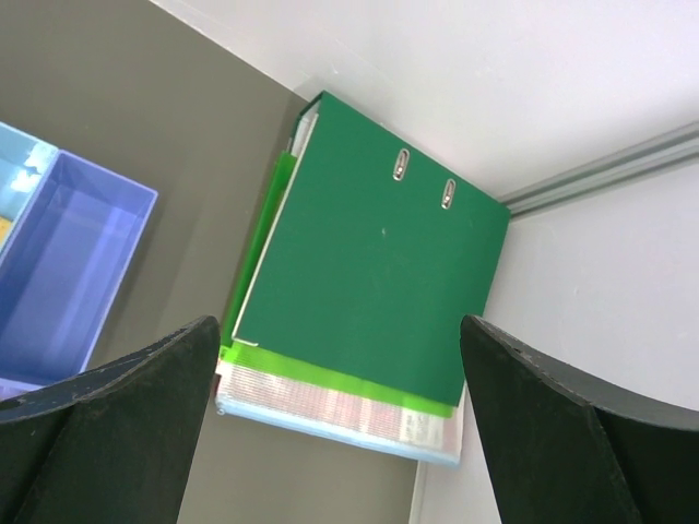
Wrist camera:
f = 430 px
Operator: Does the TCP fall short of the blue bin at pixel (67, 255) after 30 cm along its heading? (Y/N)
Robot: N
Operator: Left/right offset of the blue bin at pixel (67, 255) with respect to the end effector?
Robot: 23.9 cm left
